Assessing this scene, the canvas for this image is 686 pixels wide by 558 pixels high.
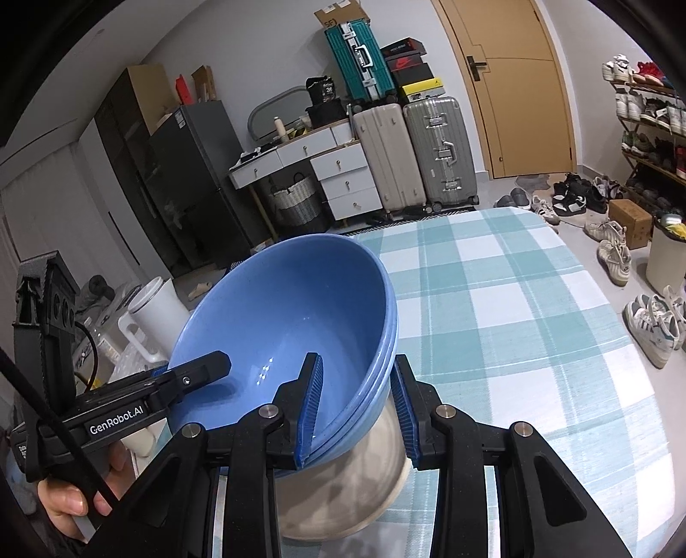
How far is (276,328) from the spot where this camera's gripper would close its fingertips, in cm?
13.1

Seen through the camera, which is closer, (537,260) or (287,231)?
(537,260)

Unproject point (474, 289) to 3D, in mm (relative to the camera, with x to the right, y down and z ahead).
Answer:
(195, -10, 398)

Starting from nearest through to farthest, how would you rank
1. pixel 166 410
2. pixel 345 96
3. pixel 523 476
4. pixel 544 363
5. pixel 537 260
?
1. pixel 523 476
2. pixel 166 410
3. pixel 544 363
4. pixel 537 260
5. pixel 345 96

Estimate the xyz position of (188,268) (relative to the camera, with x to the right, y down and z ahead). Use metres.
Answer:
(-1.997, -0.318, 2.685)

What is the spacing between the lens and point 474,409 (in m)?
0.253

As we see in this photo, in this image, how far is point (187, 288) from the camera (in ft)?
7.791

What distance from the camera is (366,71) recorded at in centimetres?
129.0

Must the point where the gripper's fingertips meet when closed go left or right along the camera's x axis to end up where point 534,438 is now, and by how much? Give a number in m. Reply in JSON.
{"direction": "right", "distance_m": 0.053}

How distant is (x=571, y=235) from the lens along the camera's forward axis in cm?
112.6

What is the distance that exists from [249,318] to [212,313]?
0.121ft

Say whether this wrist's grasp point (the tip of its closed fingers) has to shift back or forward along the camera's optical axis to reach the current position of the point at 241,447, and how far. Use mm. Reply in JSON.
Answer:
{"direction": "back", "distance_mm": 70}

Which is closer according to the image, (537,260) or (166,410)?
(166,410)

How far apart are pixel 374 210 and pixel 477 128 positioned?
1270 mm

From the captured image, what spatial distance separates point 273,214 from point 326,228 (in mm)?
540

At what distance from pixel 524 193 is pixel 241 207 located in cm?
231.3

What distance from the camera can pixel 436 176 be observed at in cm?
166.4

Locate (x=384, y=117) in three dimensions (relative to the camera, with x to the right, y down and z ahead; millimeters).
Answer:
(198, -1188, 1458)

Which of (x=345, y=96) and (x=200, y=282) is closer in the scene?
(x=345, y=96)

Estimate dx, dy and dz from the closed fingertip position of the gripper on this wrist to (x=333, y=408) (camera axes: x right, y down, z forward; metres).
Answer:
(-0.015, 0.040, 0.037)

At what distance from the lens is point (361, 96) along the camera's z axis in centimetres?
144.3

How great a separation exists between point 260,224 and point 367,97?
4.883 ft

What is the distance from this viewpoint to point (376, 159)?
1678mm

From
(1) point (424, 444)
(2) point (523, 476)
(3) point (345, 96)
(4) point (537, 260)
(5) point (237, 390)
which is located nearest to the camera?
(2) point (523, 476)

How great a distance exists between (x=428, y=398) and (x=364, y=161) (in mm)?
1909

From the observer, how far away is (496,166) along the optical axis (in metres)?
2.015

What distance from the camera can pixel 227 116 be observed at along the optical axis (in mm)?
1887
